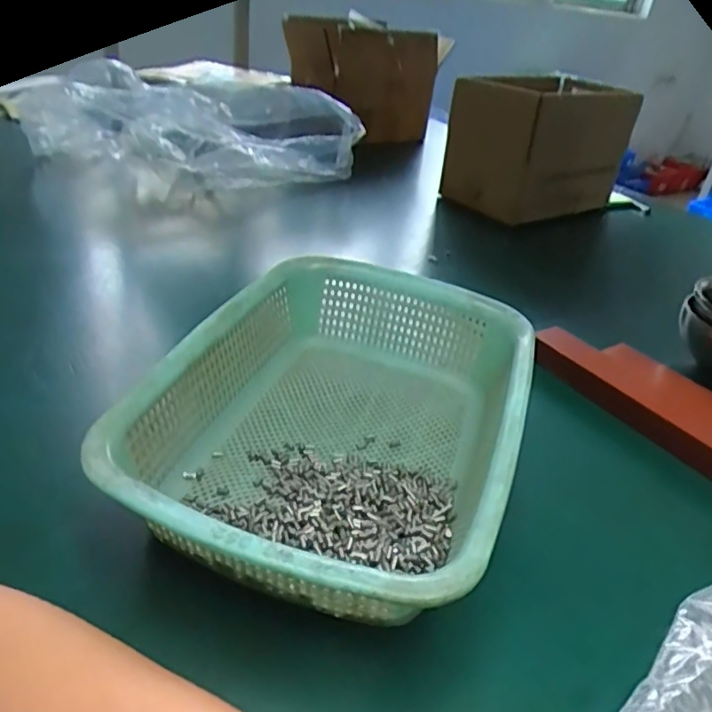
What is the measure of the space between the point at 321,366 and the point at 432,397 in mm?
102

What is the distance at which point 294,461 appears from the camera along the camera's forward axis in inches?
16.16

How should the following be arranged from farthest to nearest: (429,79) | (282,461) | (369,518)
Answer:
(429,79), (282,461), (369,518)

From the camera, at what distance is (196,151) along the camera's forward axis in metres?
0.89

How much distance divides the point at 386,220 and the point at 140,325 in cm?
57.7

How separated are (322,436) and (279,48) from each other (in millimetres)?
1442

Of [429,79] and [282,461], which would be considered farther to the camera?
[429,79]

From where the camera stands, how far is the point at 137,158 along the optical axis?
1017mm

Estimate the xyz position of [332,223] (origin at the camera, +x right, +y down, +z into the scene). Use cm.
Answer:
(-4.6, -26.2, 115.1)

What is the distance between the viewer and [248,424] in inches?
17.51

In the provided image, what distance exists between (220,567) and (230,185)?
742 millimetres

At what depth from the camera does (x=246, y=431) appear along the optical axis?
43.8cm

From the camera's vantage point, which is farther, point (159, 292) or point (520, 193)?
point (159, 292)

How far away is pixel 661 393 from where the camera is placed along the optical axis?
0.59m

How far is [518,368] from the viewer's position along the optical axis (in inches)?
16.07

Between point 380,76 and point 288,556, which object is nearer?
point 288,556

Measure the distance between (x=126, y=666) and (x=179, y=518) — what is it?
65 mm

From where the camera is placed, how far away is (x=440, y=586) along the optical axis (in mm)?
257

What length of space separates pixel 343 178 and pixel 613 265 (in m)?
0.51

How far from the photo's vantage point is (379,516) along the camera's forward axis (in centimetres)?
36.5

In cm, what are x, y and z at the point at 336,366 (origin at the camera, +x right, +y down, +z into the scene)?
(-1.8, 0.9, 51.9)

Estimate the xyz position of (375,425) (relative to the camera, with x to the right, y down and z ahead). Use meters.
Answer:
(0.016, 0.055, 0.464)

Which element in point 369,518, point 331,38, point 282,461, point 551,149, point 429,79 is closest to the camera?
point 369,518
